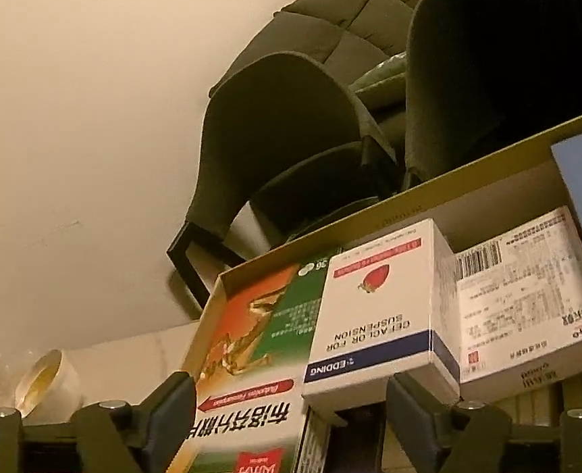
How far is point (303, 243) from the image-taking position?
0.922 ft

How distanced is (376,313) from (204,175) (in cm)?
98.2

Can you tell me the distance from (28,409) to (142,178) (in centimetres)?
64.8

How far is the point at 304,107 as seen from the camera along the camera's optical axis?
104.6cm

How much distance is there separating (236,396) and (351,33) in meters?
1.608

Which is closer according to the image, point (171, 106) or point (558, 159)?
point (558, 159)

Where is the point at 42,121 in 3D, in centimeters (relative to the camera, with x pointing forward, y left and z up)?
(92.6, 50.5, 24.0)

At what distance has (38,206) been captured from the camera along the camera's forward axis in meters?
0.881

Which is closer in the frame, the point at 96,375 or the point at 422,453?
the point at 422,453

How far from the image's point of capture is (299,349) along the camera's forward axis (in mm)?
227

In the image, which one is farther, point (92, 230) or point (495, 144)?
point (92, 230)

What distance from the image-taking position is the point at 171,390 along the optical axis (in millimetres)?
109

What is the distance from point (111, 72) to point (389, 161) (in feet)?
2.230

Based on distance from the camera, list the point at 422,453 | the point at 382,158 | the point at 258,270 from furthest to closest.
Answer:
the point at 382,158, the point at 258,270, the point at 422,453

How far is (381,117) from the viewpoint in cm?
104.4

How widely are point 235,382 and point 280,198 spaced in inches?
40.30

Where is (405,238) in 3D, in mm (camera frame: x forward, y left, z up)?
(230, -53, -1)

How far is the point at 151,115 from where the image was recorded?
116.5 centimetres

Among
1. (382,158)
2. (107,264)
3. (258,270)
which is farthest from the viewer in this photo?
(107,264)

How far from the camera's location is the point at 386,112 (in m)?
1.058

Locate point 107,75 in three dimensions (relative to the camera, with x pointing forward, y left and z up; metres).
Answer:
(1.085, 0.425, 0.379)

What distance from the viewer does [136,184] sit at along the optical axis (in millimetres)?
1080

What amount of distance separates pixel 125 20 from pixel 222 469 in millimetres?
1232
